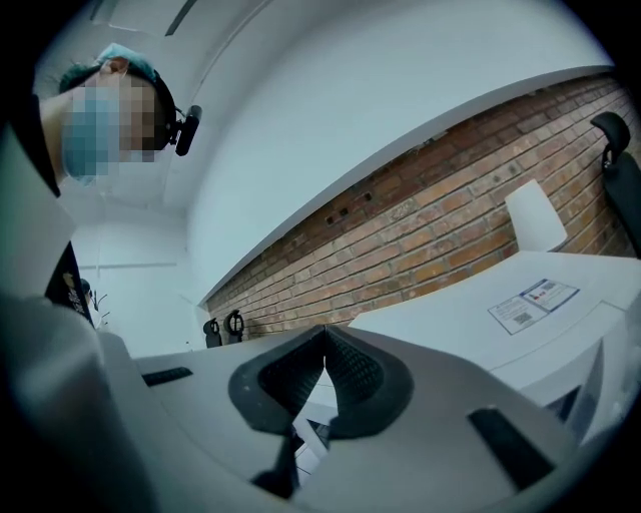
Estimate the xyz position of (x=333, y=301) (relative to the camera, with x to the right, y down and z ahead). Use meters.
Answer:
(0.039, 0.226, 0.669)

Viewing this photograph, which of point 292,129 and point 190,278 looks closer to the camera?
point 292,129

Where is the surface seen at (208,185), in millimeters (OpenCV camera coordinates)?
(-1230, -698, 1303)

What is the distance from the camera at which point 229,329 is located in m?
0.881

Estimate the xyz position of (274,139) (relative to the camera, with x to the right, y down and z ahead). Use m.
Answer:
(-0.266, -0.600, 0.682)

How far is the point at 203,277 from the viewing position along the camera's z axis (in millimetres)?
1390

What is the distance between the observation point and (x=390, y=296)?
530 mm

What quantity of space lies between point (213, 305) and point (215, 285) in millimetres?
781

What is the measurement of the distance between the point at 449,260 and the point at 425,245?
94mm

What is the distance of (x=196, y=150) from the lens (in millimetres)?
1281

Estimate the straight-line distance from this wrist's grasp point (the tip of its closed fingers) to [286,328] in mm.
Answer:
879

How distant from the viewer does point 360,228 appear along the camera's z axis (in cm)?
59.6

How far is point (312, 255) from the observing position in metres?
0.730

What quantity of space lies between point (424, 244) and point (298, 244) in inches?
22.41

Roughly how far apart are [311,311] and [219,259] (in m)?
0.887

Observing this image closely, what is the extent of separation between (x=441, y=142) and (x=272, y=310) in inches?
47.51

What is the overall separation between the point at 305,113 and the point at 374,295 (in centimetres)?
86.7

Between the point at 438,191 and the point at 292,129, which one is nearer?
the point at 438,191

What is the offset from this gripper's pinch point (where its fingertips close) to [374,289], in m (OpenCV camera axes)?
(0.200, 0.094, 0.459)

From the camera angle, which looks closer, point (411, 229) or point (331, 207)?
point (411, 229)

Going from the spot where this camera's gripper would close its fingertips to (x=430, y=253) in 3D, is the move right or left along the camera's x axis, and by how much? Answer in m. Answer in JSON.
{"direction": "right", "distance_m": 0.366}

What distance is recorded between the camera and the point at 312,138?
0.542 metres

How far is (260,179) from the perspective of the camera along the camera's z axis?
740 millimetres

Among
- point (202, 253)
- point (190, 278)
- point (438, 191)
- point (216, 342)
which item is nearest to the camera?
point (438, 191)

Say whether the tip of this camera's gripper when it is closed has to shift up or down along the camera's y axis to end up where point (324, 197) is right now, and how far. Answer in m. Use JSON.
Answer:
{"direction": "up", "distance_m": 0.263}

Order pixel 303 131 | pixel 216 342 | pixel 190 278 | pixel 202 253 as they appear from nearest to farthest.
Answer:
pixel 303 131, pixel 216 342, pixel 202 253, pixel 190 278

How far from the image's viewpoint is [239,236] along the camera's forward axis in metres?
0.866
